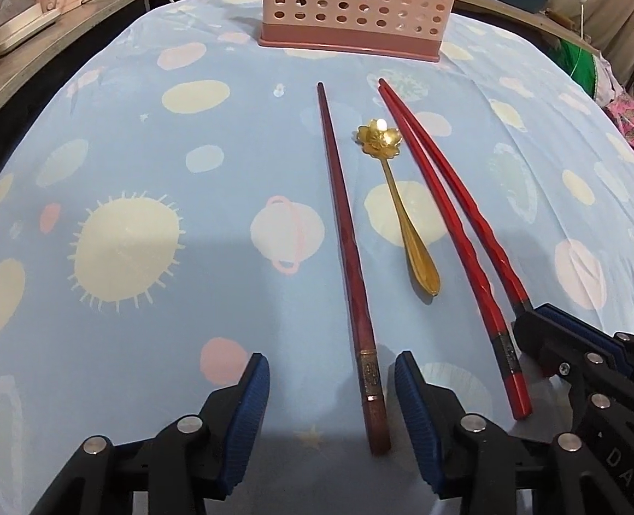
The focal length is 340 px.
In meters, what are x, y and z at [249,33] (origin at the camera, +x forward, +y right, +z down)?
(0.293, -0.073, -0.236)

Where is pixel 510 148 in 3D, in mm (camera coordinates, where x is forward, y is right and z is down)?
(211, 143, -82)

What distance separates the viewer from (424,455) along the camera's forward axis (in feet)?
0.25

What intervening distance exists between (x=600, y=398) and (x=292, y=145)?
0.19 metres

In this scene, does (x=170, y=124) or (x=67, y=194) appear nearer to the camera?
(x=67, y=194)

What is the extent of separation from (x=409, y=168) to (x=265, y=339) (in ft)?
0.42

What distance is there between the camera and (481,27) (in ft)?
1.38

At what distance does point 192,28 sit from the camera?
0.30m

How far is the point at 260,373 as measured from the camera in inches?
4.33

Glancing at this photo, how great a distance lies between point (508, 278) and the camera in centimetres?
14.7

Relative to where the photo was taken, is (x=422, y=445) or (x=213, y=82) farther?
(x=213, y=82)

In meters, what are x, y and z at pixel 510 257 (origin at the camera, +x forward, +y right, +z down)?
(0.158, 0.103, -0.001)

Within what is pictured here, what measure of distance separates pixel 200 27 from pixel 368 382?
399 mm

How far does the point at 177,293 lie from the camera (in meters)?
0.14

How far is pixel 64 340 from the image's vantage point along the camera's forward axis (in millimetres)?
120

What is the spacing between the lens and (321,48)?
0.27 meters

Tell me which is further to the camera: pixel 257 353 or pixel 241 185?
pixel 241 185

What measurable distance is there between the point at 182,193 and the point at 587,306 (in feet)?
0.77

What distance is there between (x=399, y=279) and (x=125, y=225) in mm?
140

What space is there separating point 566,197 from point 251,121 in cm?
22.5

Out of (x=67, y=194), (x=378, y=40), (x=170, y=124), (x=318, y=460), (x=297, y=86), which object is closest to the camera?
(x=318, y=460)

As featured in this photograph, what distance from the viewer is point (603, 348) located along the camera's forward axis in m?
0.10

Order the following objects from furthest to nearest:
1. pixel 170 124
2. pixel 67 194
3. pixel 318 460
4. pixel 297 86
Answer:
pixel 297 86 → pixel 170 124 → pixel 67 194 → pixel 318 460
